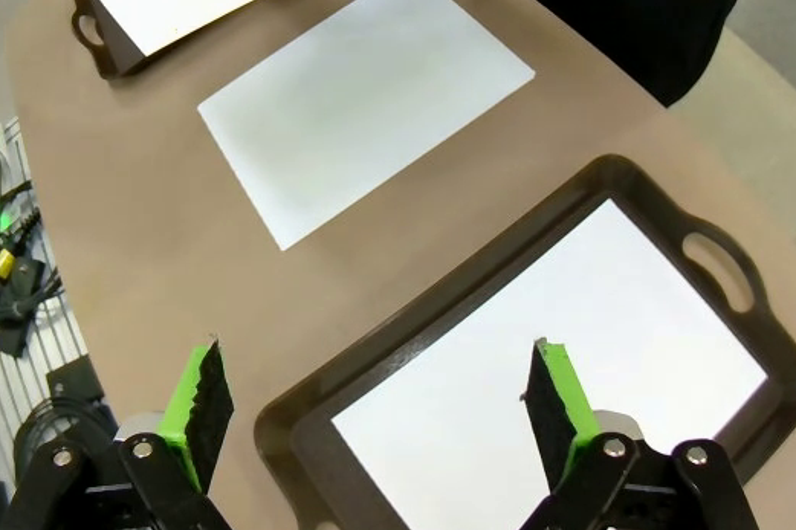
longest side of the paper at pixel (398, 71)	29.5 centimeters
